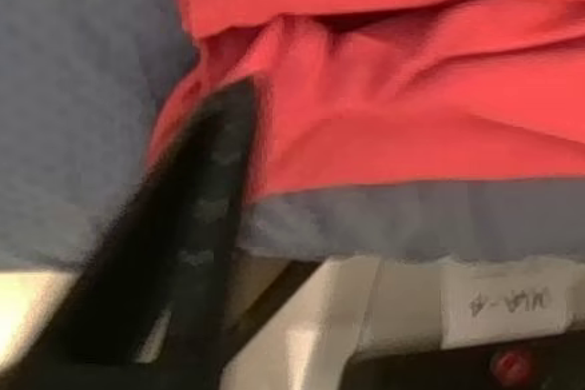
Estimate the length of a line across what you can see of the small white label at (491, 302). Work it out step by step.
Actual span ≈ 10.0 cm
Edge pixels: (442, 304), (570, 300)
Apparent span = √((570 - 442)² + (304 - 300)²) = 128 px
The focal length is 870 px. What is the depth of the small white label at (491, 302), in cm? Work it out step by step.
Distance from the camera = focal length × actual span / apparent span = 870 × 10.0 / 128 = 68.0 cm
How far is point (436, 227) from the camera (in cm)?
32.6
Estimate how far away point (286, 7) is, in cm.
24.2
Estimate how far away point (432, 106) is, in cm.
26.4
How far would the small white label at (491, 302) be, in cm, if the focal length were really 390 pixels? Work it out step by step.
Distance from the camera = focal length × actual span / apparent span = 390 × 10.0 / 128 = 30.5 cm
